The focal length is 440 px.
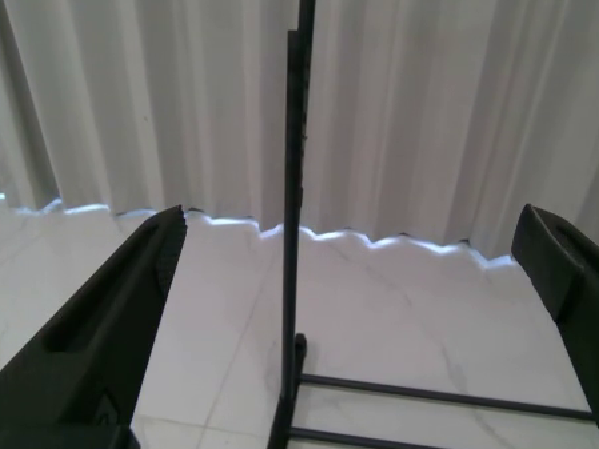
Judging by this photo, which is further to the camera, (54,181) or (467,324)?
(54,181)

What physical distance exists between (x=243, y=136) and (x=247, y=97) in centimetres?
14.0

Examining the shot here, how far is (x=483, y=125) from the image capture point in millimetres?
1213

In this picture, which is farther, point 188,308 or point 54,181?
point 54,181

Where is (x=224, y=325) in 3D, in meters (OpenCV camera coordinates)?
(-0.193, 0.265, 1.138)

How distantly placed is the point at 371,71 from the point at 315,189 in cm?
40.9

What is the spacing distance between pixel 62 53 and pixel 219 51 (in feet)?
1.55

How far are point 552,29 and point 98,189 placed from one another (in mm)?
1471

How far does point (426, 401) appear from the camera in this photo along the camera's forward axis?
3.156 ft

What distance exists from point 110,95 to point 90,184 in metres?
0.36

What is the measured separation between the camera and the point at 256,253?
1.40m

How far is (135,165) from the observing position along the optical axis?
1.48 metres

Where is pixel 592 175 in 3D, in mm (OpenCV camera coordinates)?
(851, -143, 1221)

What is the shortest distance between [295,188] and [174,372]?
60.2 cm

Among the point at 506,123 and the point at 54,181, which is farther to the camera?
the point at 54,181

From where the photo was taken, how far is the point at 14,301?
1.18m

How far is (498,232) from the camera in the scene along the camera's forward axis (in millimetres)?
1370

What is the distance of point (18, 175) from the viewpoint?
58.44 inches

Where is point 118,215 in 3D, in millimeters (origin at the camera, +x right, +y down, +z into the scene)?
(-626, -32, 1529)

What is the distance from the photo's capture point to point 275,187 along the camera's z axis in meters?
1.42

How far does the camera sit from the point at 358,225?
150.3cm
